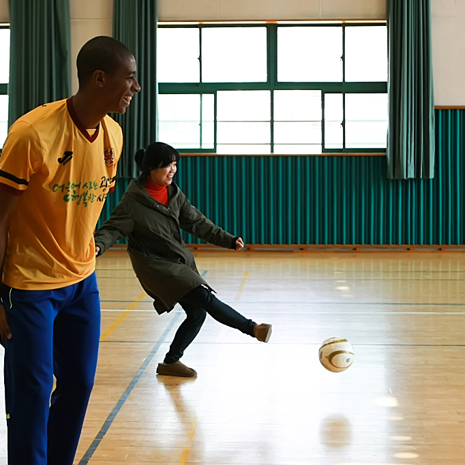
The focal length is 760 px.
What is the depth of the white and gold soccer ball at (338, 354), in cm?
420.7
